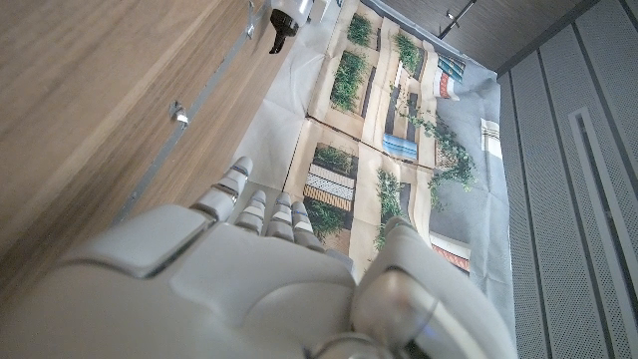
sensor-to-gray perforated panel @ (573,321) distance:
0.973 meters
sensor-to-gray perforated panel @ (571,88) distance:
1.423 meters
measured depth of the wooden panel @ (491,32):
1.776 meters
